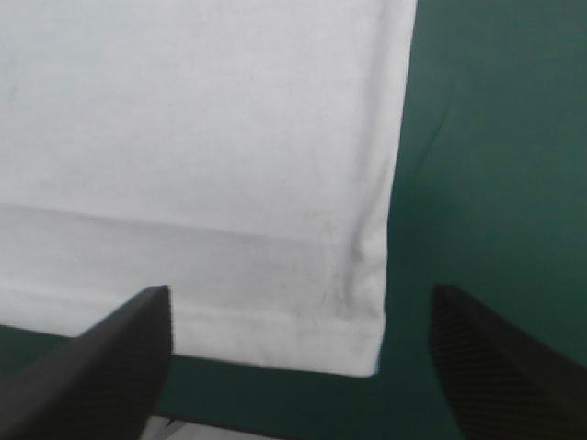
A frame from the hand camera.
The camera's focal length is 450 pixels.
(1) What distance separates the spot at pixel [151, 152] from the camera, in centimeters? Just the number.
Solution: 17.7
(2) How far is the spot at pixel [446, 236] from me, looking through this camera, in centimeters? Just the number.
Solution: 18.0
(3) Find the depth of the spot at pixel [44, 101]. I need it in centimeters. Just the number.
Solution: 17.6
